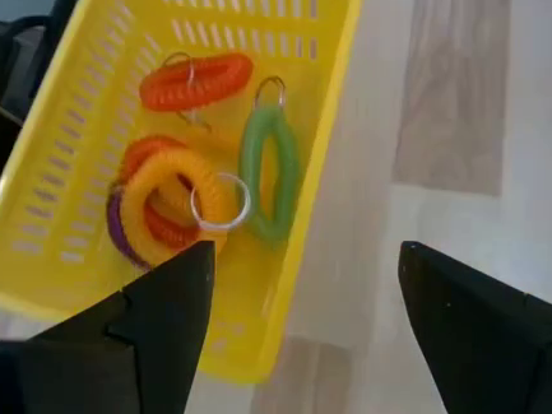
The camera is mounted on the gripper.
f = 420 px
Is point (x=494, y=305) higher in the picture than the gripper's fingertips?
no
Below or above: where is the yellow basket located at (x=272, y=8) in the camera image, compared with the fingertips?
above
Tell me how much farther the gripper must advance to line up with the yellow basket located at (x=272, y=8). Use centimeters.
9.9
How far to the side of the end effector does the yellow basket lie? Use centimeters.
1.0 to the left
